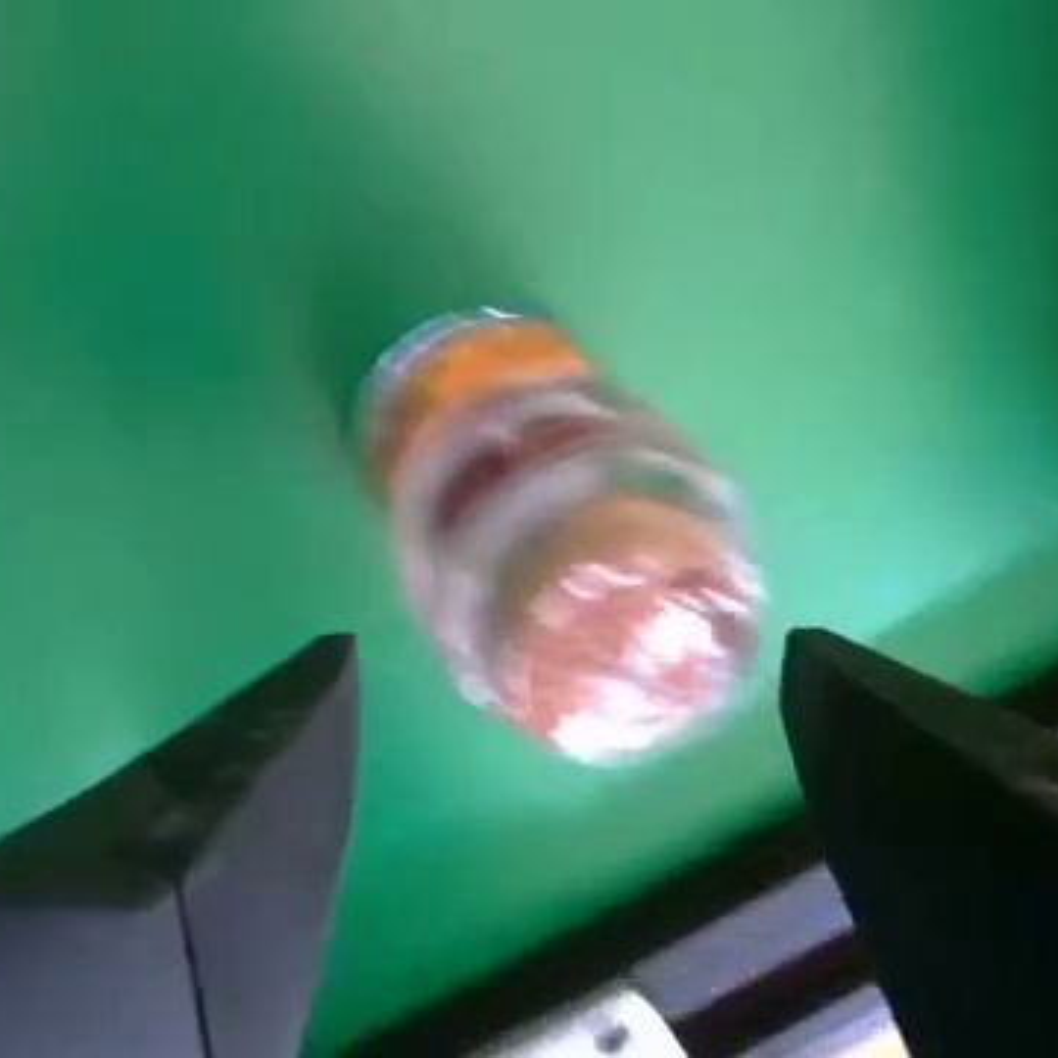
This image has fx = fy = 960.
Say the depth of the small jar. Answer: about 0.105 metres
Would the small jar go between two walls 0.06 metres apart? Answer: yes
